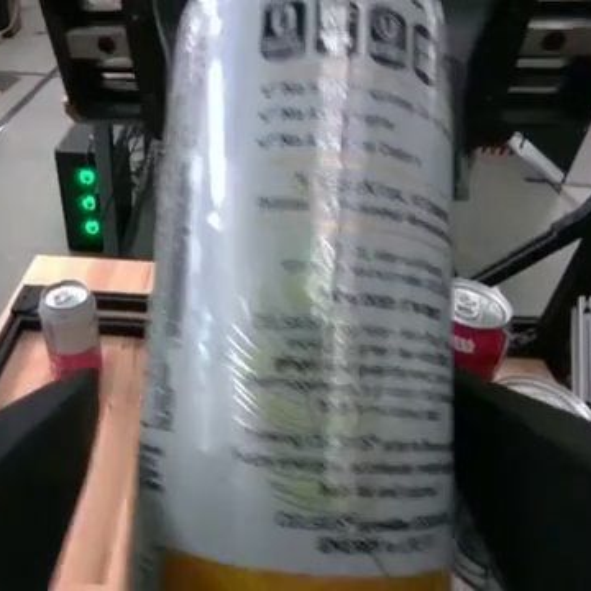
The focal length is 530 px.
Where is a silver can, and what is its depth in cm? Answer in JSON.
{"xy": [296, 486], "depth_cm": 7.0}
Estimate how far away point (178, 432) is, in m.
0.08
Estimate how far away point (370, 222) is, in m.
0.08
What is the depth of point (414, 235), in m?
0.08
